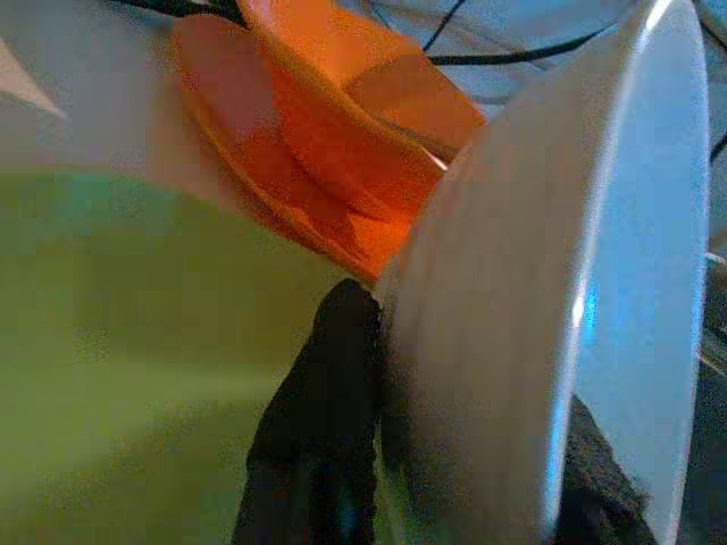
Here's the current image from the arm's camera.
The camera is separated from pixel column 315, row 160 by twenty centimetres.
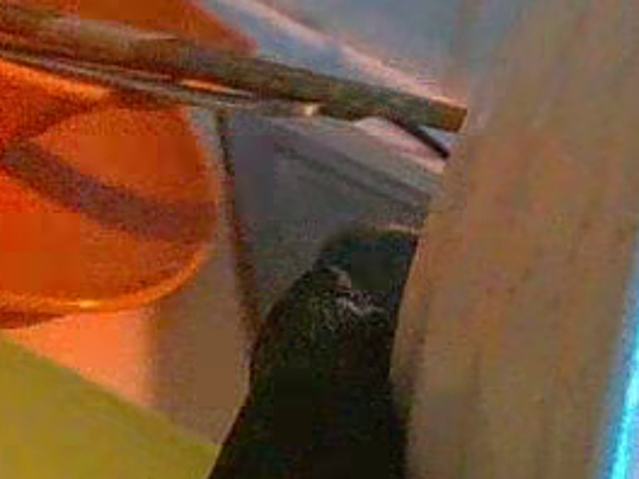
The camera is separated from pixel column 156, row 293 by twenty-seven centimetres.
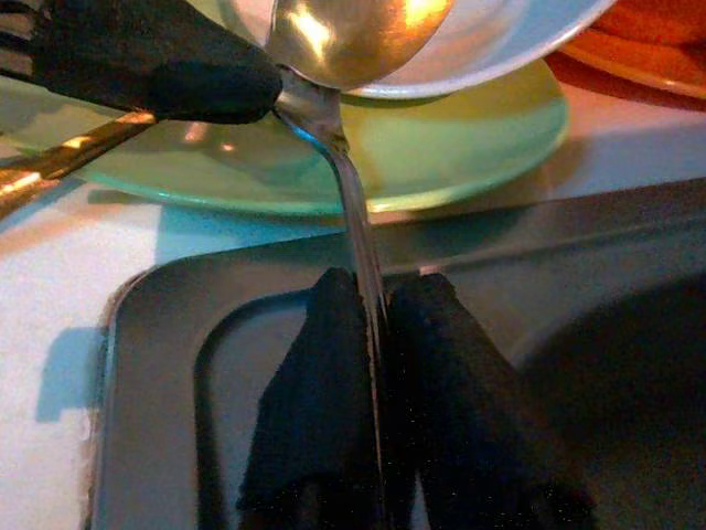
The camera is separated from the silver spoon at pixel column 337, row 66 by fourteen centimetres.
